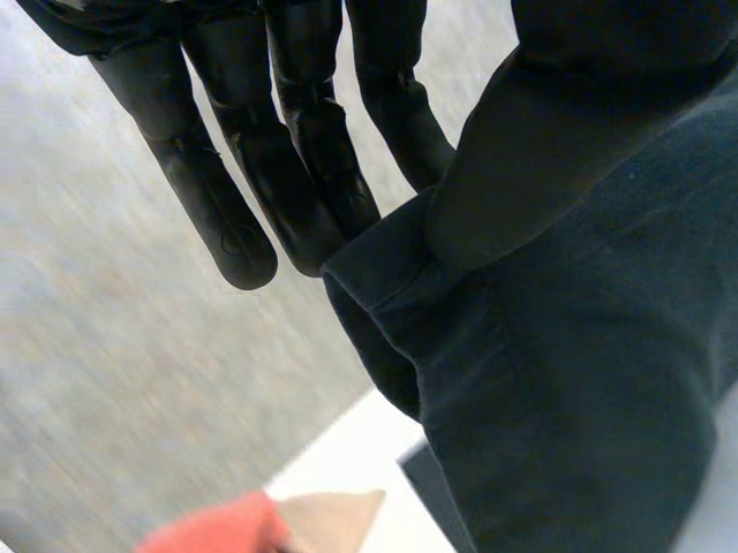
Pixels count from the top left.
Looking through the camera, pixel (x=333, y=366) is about 0.784 m away.
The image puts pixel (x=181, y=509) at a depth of 0.693 m.
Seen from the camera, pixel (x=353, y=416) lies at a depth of 0.775 m.
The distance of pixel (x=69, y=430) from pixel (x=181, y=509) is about 0.203 m.
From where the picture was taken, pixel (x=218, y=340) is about 0.722 m away.
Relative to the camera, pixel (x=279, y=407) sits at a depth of 0.749 m.
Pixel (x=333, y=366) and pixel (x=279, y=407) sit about 0.112 m from each other.
